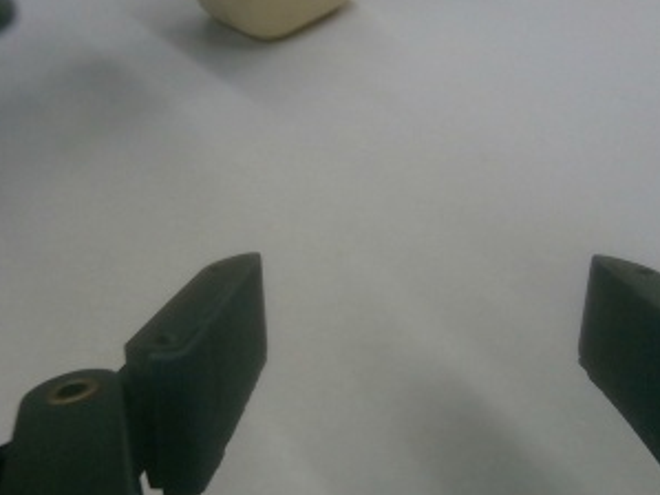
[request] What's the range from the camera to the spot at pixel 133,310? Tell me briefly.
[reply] 18.1cm, roughly.
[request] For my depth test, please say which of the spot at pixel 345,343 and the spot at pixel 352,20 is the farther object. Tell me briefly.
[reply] The more distant is the spot at pixel 352,20.
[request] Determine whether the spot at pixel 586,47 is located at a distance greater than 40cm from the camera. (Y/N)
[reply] N
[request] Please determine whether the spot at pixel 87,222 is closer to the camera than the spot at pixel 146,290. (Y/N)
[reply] N
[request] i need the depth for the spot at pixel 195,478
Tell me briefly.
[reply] Maybe 7.2cm.
